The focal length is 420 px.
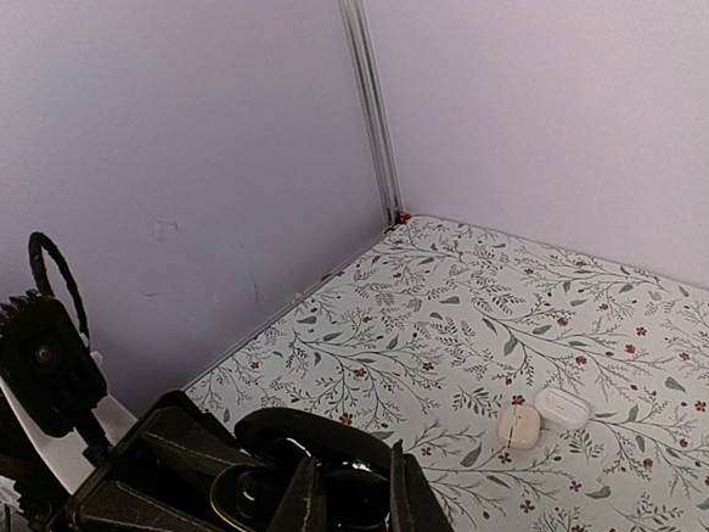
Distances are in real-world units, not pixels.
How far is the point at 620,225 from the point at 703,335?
0.22 m

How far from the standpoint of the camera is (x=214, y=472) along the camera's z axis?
0.426 ft

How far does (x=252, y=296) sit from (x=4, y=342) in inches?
24.12

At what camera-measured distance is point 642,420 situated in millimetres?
369

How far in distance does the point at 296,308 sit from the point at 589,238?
1.672ft

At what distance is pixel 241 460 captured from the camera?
0.13m

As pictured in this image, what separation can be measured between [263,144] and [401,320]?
36.0 centimetres

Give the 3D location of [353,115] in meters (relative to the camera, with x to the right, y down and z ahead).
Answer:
(-0.002, -0.294, 0.774)

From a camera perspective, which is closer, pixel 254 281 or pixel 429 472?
pixel 429 472

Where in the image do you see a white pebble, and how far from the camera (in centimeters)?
[561,407], 39.9 centimeters

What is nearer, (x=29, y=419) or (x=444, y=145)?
(x=29, y=419)

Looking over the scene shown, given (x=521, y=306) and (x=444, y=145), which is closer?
(x=521, y=306)

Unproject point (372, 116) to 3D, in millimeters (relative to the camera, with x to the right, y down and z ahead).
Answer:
(37, -298, 790)

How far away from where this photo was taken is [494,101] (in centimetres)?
61.7

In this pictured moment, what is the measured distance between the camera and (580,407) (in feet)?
1.28

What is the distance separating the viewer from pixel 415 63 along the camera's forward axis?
2.223ft

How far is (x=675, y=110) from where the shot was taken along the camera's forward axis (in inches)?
16.32

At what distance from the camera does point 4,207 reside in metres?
0.39
